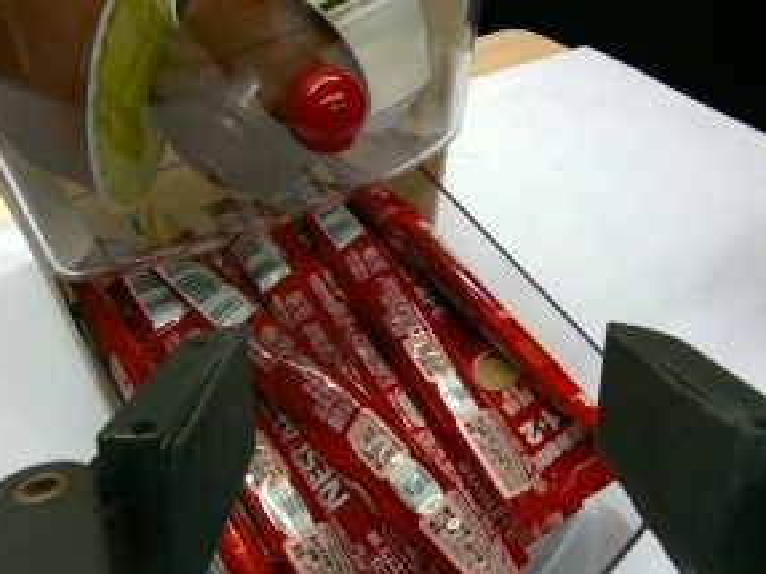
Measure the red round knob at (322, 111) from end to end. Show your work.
Real size ≈ 1.7 cm
Edges: (305, 146), (343, 70)
Size in pixels = √((343 - 305)² + (146 - 70)²) = 85 px
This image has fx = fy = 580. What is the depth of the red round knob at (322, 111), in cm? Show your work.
Depth = focal length · real size / size in pixels = 580 · 1.7 / 85 = 11.6 cm
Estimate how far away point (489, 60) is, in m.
0.491
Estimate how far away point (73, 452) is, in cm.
21.5
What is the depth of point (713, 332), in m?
0.271
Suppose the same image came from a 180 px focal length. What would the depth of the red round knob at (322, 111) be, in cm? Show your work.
Depth = focal length · real size / size in pixels = 180 · 1.7 / 85 = 3.6 cm
